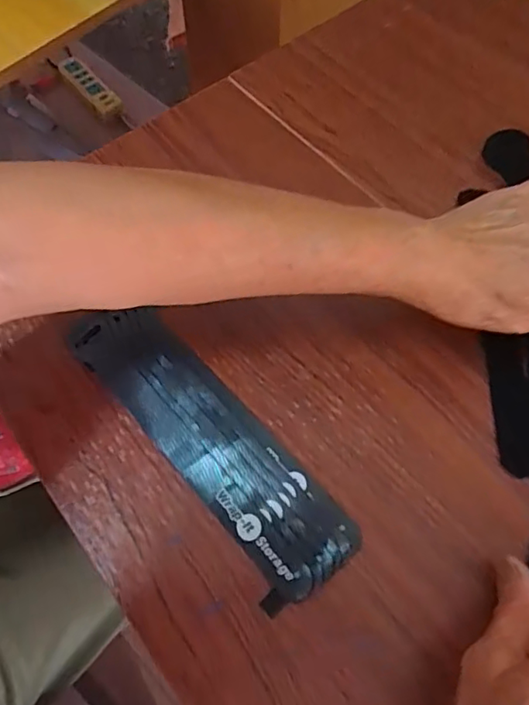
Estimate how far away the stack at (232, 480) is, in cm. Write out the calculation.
Endpoints: (111, 311), (319, 588)
Real span ~ 19.9 cm
Span in pixels = sqrt((319 - 111)**2 + (588 - 311)**2) = 346 px
Focal length ~ 560 px
Depth = focal length * real span / span in pixels = 560 * 19.9 / 346 = 32.2 cm
